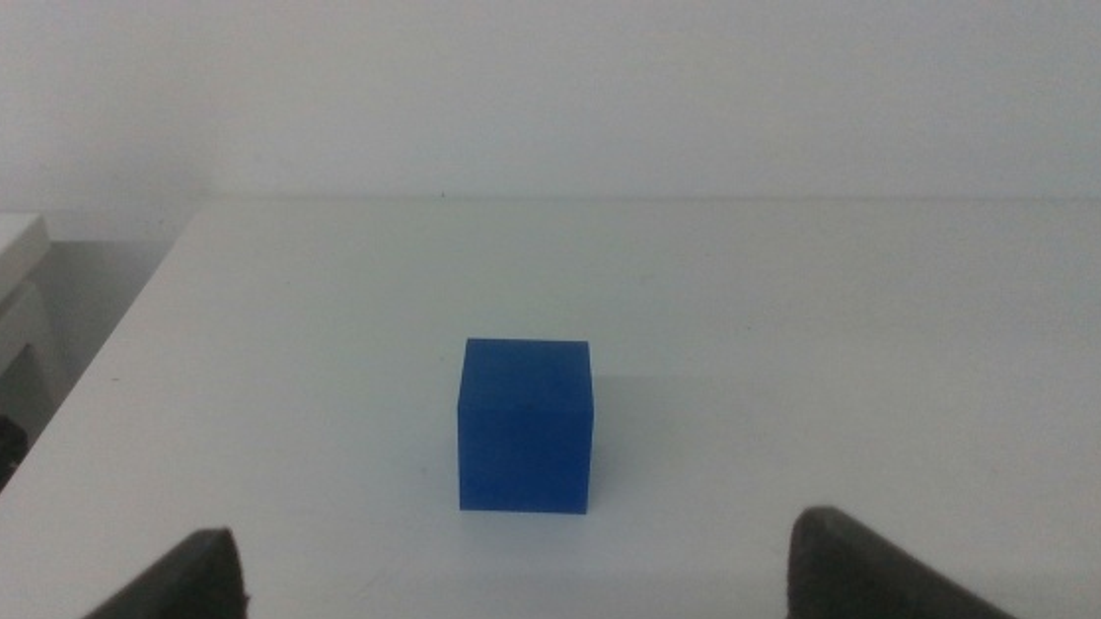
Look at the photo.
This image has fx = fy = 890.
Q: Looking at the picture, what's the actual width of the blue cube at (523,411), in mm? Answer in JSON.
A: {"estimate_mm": 49}
